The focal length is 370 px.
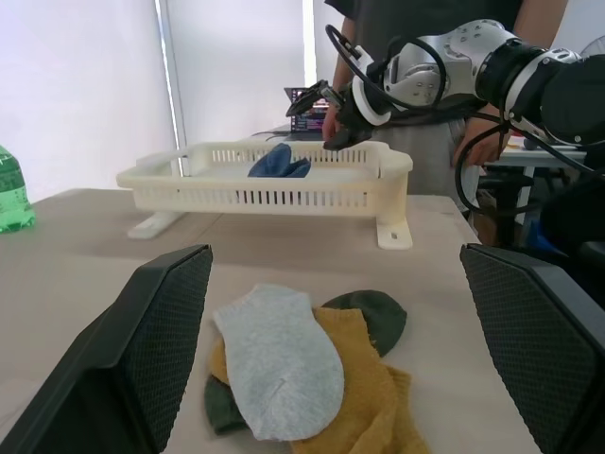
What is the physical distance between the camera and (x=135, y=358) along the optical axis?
0.061 meters

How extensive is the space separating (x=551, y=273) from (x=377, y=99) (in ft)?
1.140

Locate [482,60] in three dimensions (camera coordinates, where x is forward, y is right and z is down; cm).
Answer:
(32.2, 15.5, -14.8)

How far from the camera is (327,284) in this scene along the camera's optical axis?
0.394m

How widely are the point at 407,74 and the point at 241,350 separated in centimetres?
29.3

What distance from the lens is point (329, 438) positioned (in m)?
0.208

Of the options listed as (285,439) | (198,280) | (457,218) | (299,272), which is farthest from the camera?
(457,218)

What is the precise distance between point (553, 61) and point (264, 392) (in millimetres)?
324

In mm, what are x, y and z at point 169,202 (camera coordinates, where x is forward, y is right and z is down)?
(454, -164, -33)

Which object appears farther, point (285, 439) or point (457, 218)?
point (457, 218)

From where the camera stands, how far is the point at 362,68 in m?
0.386

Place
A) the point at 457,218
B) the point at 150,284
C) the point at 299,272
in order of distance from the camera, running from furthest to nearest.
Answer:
the point at 457,218 → the point at 299,272 → the point at 150,284

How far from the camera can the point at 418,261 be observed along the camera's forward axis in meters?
0.432

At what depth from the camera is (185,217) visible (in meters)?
0.596

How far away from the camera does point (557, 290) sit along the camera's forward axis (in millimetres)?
69

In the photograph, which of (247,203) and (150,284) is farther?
(247,203)

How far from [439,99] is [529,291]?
324mm

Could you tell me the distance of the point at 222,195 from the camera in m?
0.436

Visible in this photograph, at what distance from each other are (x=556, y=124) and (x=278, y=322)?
266mm

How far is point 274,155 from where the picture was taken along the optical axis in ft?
1.613

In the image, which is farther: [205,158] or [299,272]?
[205,158]

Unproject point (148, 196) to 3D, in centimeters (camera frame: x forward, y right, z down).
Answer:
(45.1, -18.9, -4.1)
